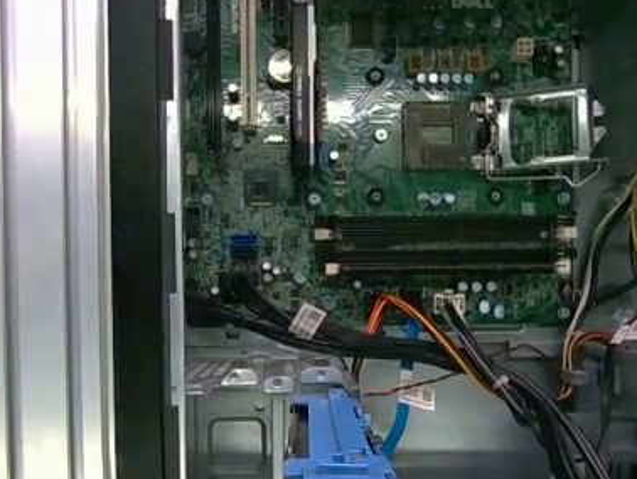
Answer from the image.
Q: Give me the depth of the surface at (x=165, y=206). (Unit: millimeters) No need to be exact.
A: 265
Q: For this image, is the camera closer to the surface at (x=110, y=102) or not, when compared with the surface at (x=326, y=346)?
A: Yes.
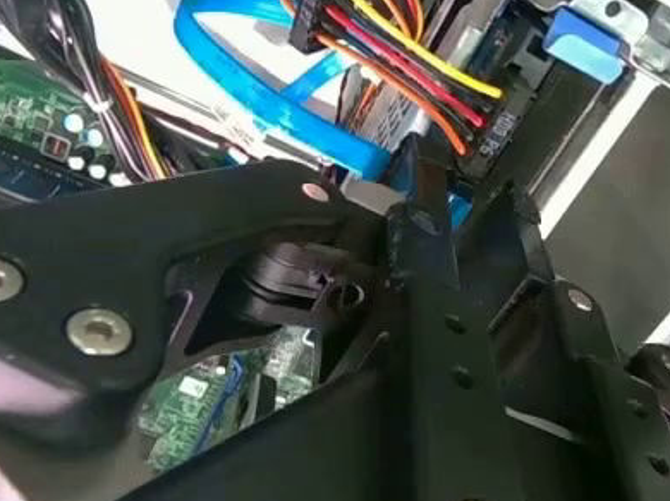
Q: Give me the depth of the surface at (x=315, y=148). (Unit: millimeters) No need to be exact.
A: 154
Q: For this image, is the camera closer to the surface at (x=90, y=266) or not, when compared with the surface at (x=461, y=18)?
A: Yes.
